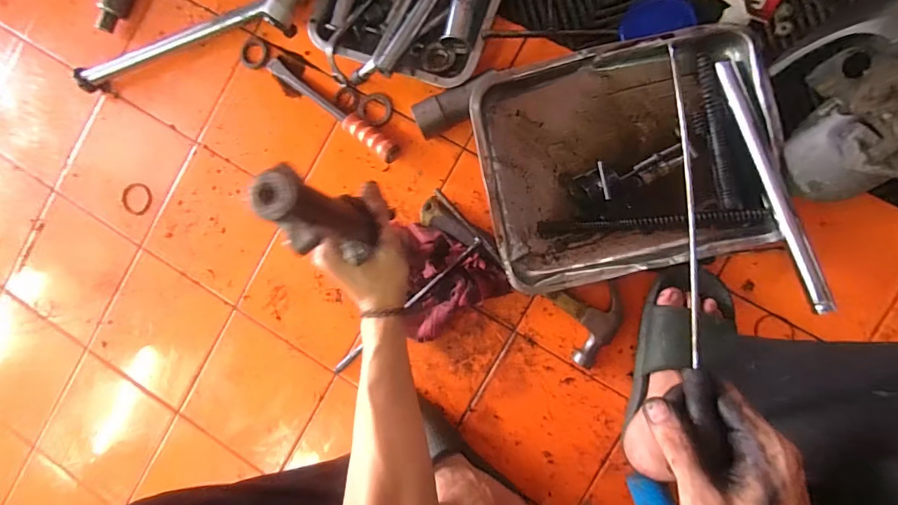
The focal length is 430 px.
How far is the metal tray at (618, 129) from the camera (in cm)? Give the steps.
Edges: (481, 167), (774, 107)
Real span: about 40.4 cm
Span in the image = sqrt((774 - 481)^2 + (167 - 107)^2) = 299 px
Distance from the camera = focal length * real span / span in the image = 430 * 40.4 / 299 = 58.1 cm
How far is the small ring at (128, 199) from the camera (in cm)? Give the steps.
Edges: (136, 182), (136, 215)
Real span: about 5.6 cm
Span in the image = 215 - 182 = 33 px
Distance from the camera = focal length * real span / span in the image = 430 * 5.6 / 33 = 73.0 cm
